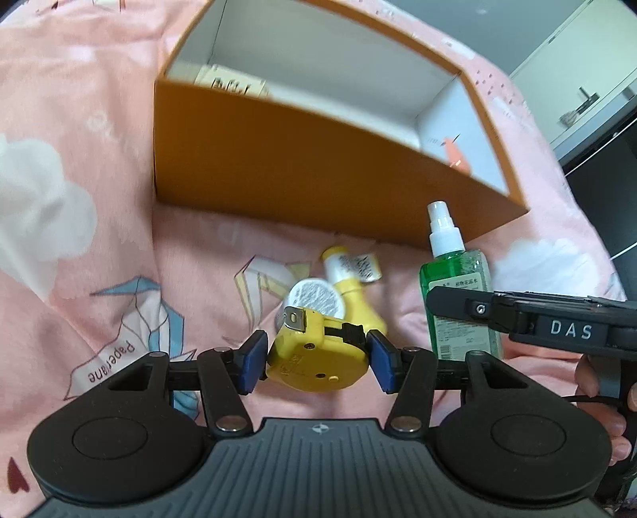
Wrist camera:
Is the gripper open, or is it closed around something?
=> The gripper is closed around an object, with its jaws partly apart.
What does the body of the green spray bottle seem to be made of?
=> Clear plastic
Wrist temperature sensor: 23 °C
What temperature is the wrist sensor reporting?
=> The wrist sensor is reporting 23 °C.
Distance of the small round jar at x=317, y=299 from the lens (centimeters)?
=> Roughly 20cm.
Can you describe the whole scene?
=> A black gripper with blue-lined fingertips holds a yellow tape measure above a pink patterned cloth. Behind it are a yellow bottle, a round white-topped container, a green spray bottle and a large open box with a few things inside. A hand is visible at the right edge, and a pale door with a metal handle is in the background.
